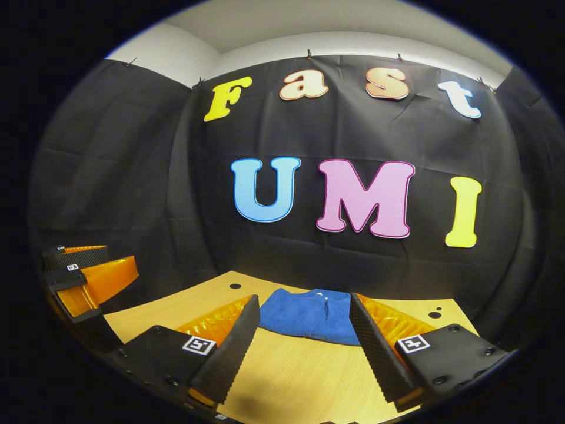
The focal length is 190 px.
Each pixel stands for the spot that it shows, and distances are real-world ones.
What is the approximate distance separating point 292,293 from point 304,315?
0.197m

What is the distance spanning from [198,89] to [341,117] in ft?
2.898

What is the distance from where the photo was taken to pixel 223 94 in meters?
0.839

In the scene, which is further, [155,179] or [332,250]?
[155,179]

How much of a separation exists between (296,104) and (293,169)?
14.46 inches

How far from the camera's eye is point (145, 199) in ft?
2.671

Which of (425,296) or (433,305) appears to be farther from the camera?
(425,296)

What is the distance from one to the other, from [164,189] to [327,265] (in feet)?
2.930

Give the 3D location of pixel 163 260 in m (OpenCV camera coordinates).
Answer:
(-0.657, 0.288, 0.844)

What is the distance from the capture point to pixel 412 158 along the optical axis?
55.7 cm

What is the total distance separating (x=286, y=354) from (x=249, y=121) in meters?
1.045

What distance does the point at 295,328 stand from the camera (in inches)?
18.46

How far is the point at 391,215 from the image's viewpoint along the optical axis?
59.8 cm

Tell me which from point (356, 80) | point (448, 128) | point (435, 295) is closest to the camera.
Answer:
point (448, 128)

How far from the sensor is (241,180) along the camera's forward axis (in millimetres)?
838

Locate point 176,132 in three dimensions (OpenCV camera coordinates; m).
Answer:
(-0.594, -0.493, 0.825)

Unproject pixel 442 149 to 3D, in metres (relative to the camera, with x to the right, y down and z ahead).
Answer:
(0.615, -0.289, 0.499)

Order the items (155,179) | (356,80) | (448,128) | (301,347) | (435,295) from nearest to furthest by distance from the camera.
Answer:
(301,347)
(448,128)
(435,295)
(356,80)
(155,179)

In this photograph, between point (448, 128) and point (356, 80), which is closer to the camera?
point (448, 128)

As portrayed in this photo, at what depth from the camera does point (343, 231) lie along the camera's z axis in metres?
0.687

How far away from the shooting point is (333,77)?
2.143 ft

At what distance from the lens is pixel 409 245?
22.63 inches

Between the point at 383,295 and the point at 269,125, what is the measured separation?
3.269 feet
